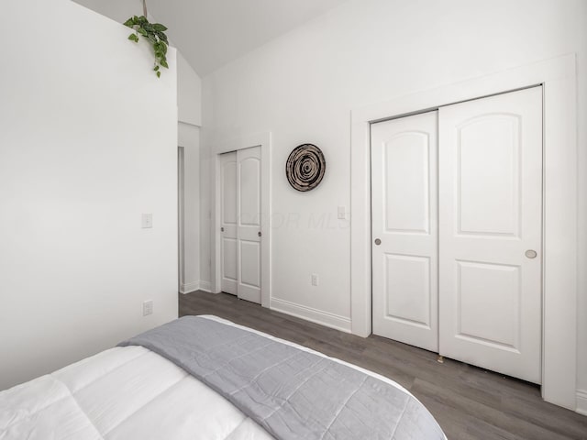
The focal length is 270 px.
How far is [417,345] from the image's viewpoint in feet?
7.22

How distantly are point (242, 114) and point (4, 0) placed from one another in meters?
2.05

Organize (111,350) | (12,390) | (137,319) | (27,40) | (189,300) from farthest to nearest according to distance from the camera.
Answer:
(189,300) → (137,319) → (27,40) → (111,350) → (12,390)

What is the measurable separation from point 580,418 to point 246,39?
162 inches

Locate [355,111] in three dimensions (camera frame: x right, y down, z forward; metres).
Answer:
(0.55, -0.97, 2.38)

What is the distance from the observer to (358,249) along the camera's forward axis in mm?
2410

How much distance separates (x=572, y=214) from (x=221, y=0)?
11.7 ft

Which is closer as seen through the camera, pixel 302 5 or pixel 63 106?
pixel 63 106

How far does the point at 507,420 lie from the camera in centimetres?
146

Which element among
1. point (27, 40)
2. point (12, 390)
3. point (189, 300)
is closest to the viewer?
point (12, 390)

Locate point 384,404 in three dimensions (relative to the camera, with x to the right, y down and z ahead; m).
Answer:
(0.28, 0.56, 0.81)

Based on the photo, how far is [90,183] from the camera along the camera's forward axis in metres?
1.79

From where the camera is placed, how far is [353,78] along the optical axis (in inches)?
94.7

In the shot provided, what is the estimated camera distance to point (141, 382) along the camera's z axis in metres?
0.91

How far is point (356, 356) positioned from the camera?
2096mm

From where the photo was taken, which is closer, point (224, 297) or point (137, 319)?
point (137, 319)

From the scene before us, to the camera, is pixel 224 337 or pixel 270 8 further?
pixel 270 8

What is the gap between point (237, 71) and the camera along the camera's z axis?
10.9ft

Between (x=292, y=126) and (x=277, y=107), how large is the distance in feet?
1.06

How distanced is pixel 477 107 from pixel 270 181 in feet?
6.46

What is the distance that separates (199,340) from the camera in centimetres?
117

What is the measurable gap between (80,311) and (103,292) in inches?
6.2

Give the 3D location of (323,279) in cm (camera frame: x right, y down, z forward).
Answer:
(30, 59, 266)
